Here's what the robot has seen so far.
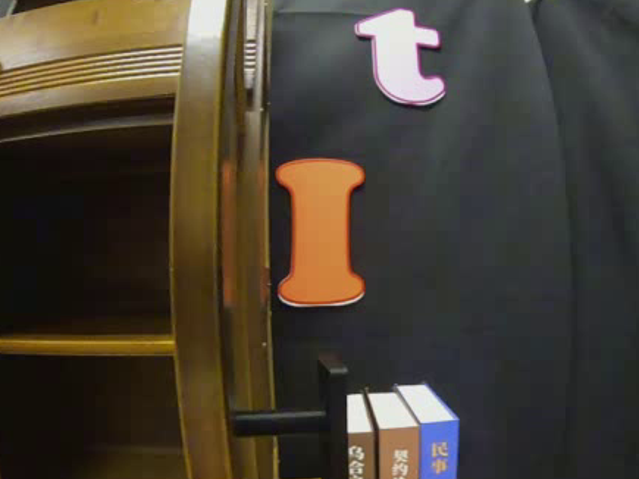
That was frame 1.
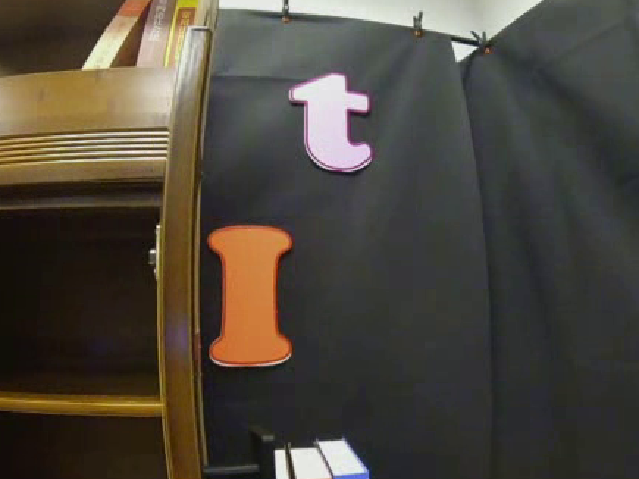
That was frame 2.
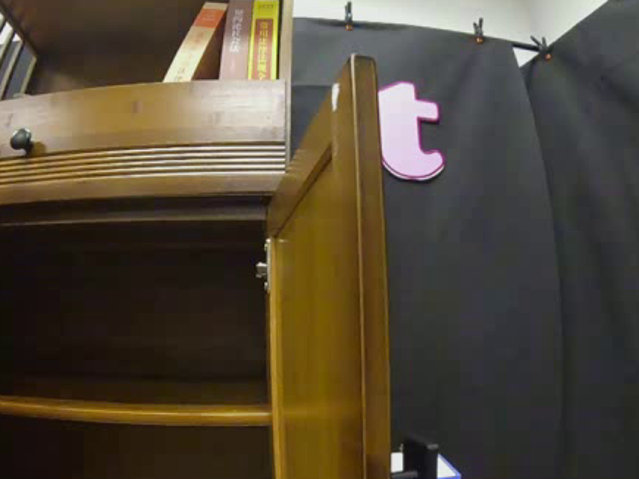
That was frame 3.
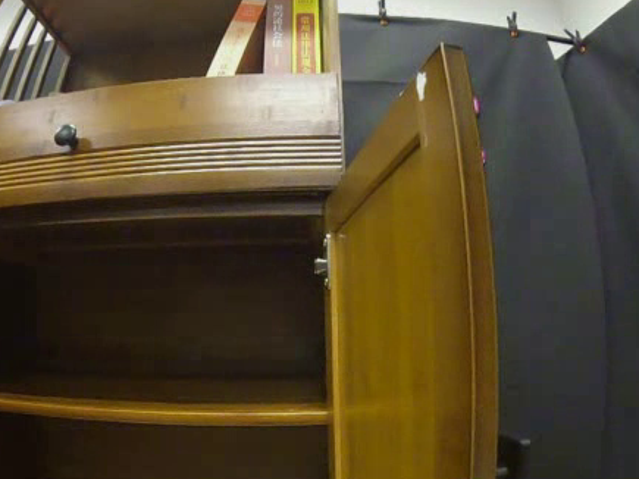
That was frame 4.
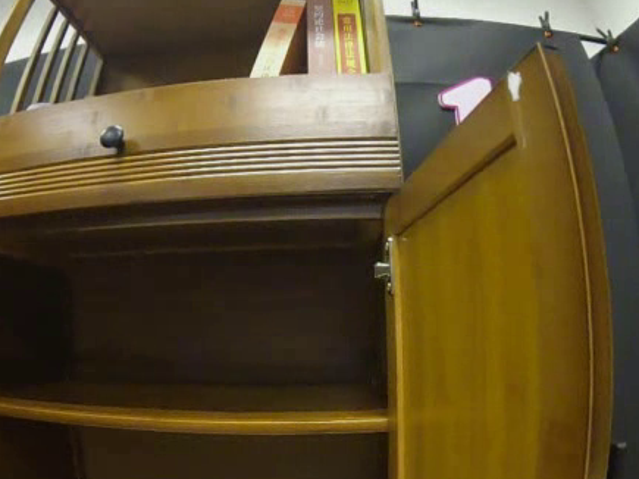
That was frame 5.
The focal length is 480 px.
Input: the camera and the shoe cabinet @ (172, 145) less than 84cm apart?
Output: Yep
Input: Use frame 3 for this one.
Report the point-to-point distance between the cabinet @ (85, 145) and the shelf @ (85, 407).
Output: 30.6cm
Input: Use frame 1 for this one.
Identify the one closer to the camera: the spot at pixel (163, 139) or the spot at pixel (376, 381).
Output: The spot at pixel (163, 139)
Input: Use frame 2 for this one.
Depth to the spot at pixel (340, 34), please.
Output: 125.1cm
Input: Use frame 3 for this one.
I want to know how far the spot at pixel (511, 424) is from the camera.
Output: 95.4cm
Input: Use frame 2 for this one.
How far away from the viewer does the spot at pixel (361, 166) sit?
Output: 112.9cm
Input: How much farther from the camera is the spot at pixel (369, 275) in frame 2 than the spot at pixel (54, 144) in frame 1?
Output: 62.7cm
